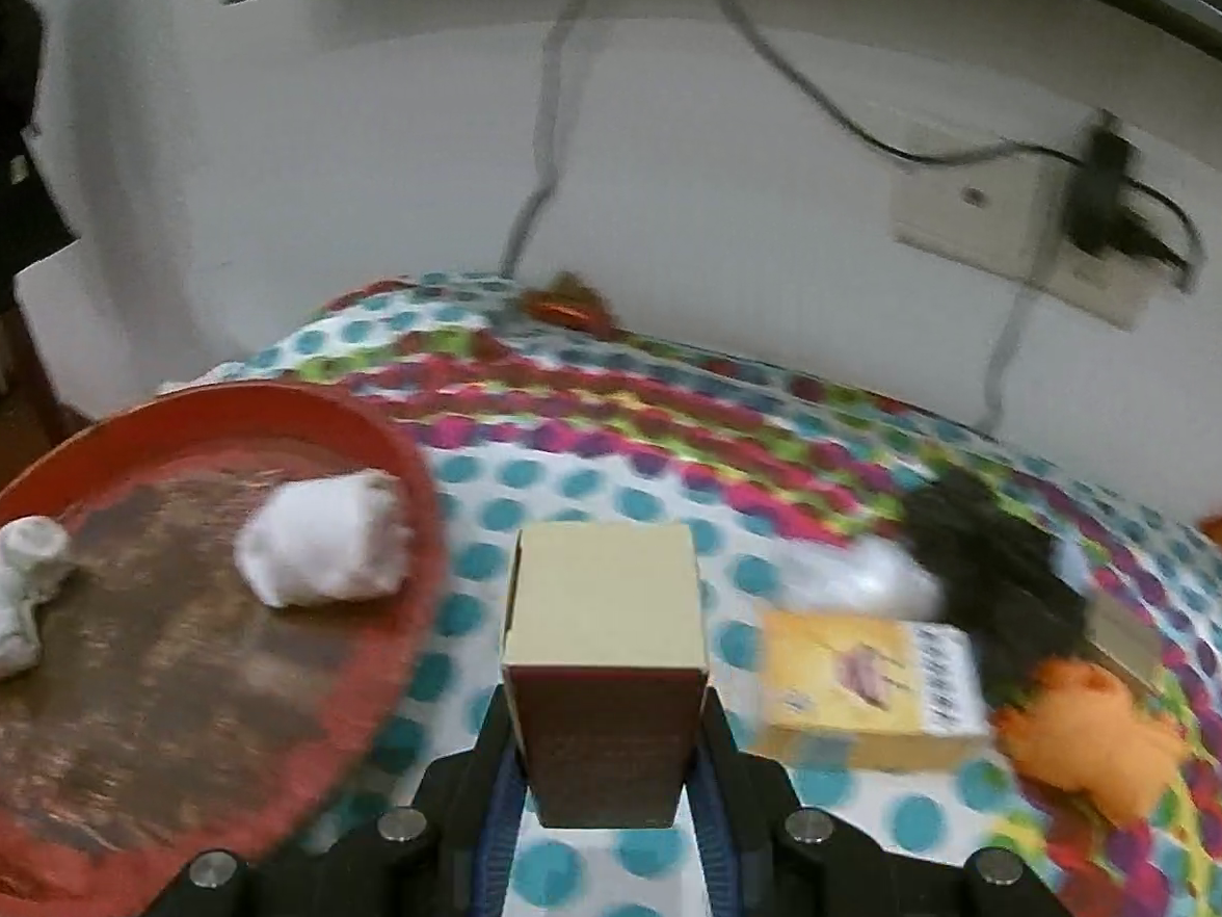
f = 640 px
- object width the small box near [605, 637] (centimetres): 2.8
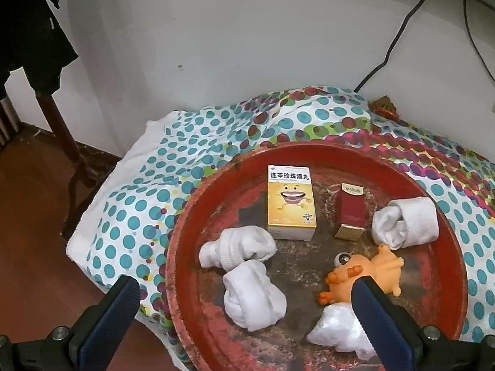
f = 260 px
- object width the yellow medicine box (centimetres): 5.1
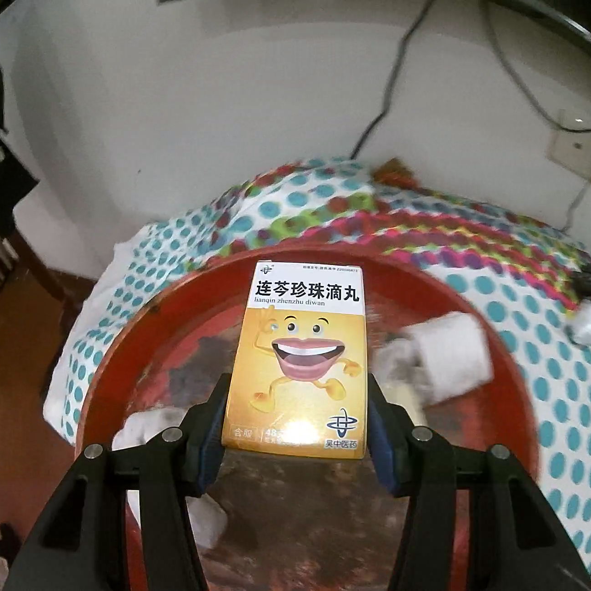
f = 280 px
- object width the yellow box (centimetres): 5.0
